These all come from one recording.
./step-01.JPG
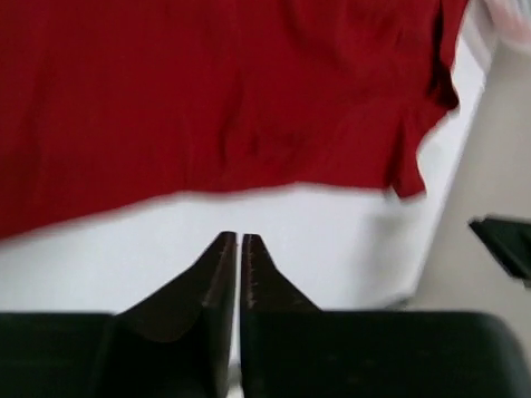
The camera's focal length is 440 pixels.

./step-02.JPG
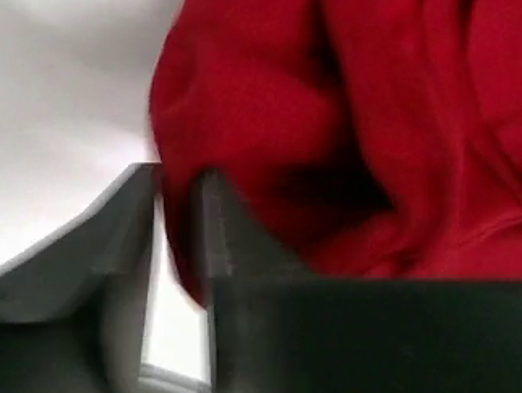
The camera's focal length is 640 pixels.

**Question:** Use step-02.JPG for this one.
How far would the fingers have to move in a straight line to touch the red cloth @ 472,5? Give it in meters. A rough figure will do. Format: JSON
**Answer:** {"answer_m": 0.11}

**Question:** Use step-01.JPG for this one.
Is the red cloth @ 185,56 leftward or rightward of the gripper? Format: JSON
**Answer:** {"answer": "left"}

